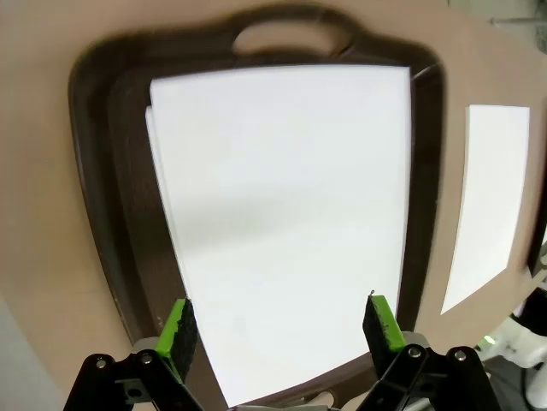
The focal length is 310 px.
How far is point (173, 281) away from point (371, 46), in inches? -> ~9.0 in.
How far is point (152, 319) away from point (75, 78), in inches? -> ~6.9 in.
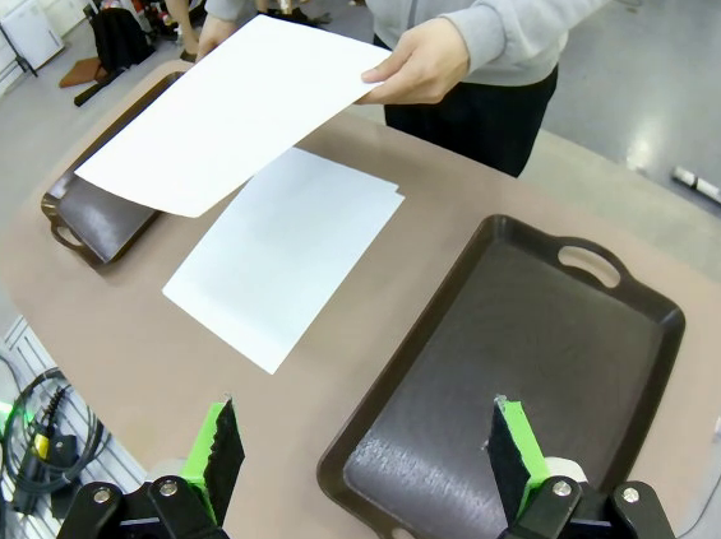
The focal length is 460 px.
How far is point (345, 49) away from point (428, 157), in inches? -> ~8.9 in.
How far is point (132, 509) away from point (343, 275), in inches? -> ~19.4 in.
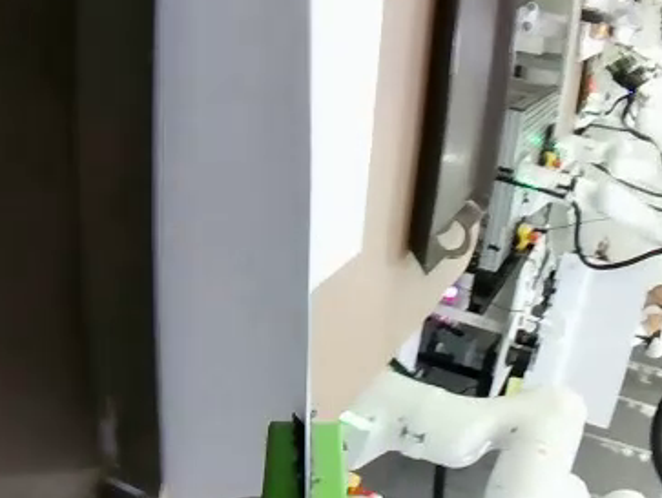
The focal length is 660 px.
How far is point (51, 124) away from point (487, 411), in inches? -> ~34.0 in.
How far is point (608, 360) away from point (444, 228), in inches? -> ~72.4 in.
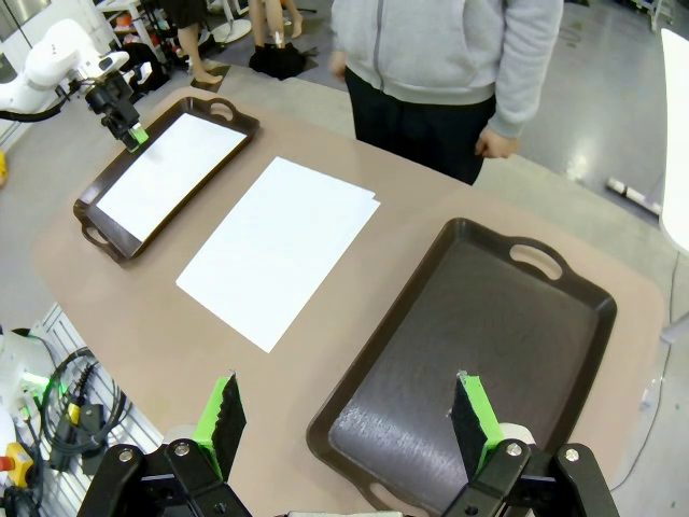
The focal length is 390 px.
How far is point (544, 347) away from point (526, 304), in inches? -> ~2.6 in.
How far is point (558, 379) away from point (357, 207), in inches? -> ~15.7 in.
